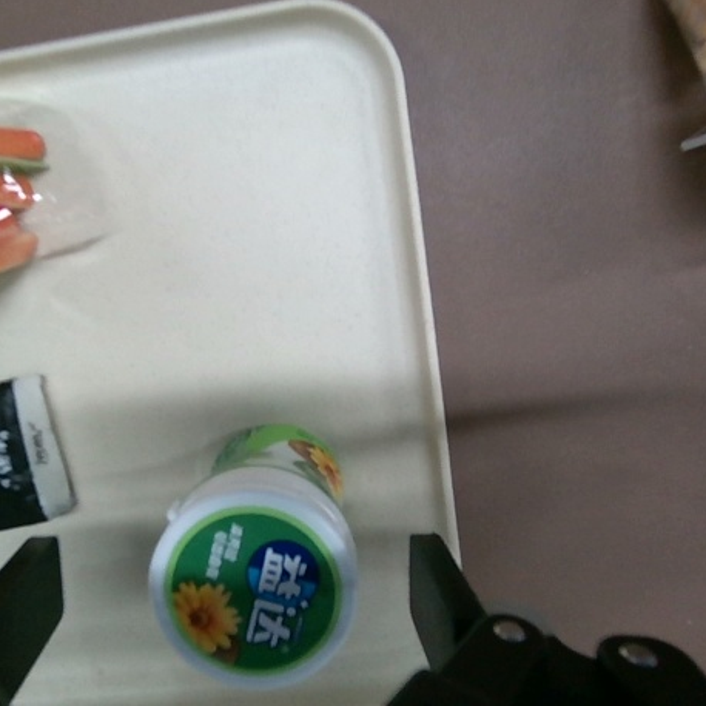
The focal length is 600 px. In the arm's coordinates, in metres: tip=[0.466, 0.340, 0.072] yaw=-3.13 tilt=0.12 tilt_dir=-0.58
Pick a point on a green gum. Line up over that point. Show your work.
Green gum: at (253, 572)
Spot straight below the gripper: (240, 540)
Error right in the picture ≈ 0.004 m
Error up in the picture ≈ -0.006 m
Picture right, in the arm's axes = (cos(yaw), sin(yaw)) = (cos(-3.13), sin(-3.13)) = (-1.000, -0.012)
Picture up, in the arm's axes = (-sin(yaw), cos(yaw)) = (0.012, -1.000)
Move = error right × picture right + error up × picture up = 0.004 × (-1.000, -0.012) + (-0.006) × (0.012, -1.000) = (-0.004, 0.006) m
New position = tip + move = (0.466, 0.340) + (-0.004, 0.006) = (0.462, 0.346) m
Distance to move = √((-0.004)² + 0.006²) = 0.007 m
Already lined up (within 0.02 m)? 0.007 < 0.02, so yes
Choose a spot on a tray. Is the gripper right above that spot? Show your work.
Tray: at (395, 198)
Spot straight below the gripper: (240, 540)
Error right in the picture ≈ 0.047 m
Error up in the picture ≈ 0.098 m
Picture right, in the arm's axes = (cos(yaw), sin(yaw)) = (cos(-3.13), sin(-3.13)) = (-1.000, -0.012)
Picture up, in the arm's axes = (-sin(yaw), cos(yaw)) = (0.012, -1.000)
Move = error right × picture right + error up × picture up = 0.047 × (-1.000, -0.012) + 0.098 × (0.012, -1.000) = (-0.046, -0.099) m
New position = tip + move = (0.466, 0.340) + (-0.046, -0.099) = (0.420, 0.241) m
Distance to move = √((-0.046)² + (-0.099)²) = 0.109 m
Lined up (within 0.02 m)? 0.109 ≥ 0.02, so no
